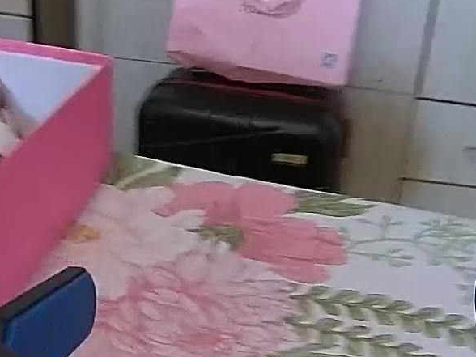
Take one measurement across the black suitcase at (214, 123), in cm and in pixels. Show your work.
Physical size ≈ 35.0 cm
Endpoints: (139, 113), (346, 143)
Size in the image = sqrt((346 - 139)^2 + (143 - 113)^2) = 209 px
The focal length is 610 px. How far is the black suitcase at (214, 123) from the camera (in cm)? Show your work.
Depth = focal length * physical size / size in the image = 610 * 35.0 / 209 = 102.2 cm
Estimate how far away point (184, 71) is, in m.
1.105
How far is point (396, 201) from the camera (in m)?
1.277
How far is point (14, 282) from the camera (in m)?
0.378
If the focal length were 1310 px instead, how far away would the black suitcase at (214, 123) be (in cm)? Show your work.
Depth = focal length * physical size / size in the image = 1310 * 35.0 / 209 = 219.4 cm
